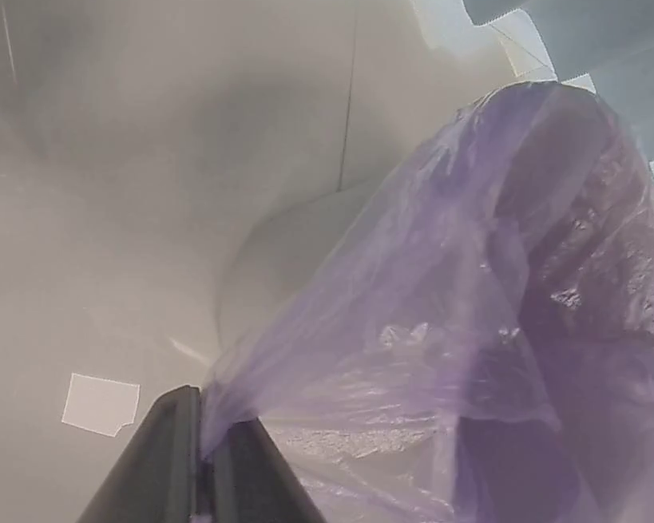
What is the true 3D distance from pixel (216, 77) to pixel (221, 296)? Reply in plain English.
Answer:
Estimated: 18.7 cm.
Seen from the camera, which is farther off, pixel (119, 211) or pixel (221, 296)? Reply in plain English.
Answer:
Pixel (221, 296) is the more distant one.
Is pixel (248, 222) nearer than 50 cm to the camera or not? Yes or no?
Answer:
yes
Please identify which of pixel (216, 77) and pixel (323, 112) is nearest the camera. Reply in plain English.
Answer:
Pixel (216, 77) is closest.
How far is pixel (32, 13) from pixel (119, 211)? Reply in plain English.
Answer:
About 18.4 cm apart.
How far away from the viewer does pixel (118, 303) sit? Reply in plain English.
Answer:
The depth is 28.5 cm.
Let me check the distance from pixel (118, 303) to pixel (248, 222). Reply in plain English.
Answer:
~12.5 cm
Check whether the distance from the camera to pixel (32, 13) exceeds 10 cm. Yes or no?
Answer:
yes
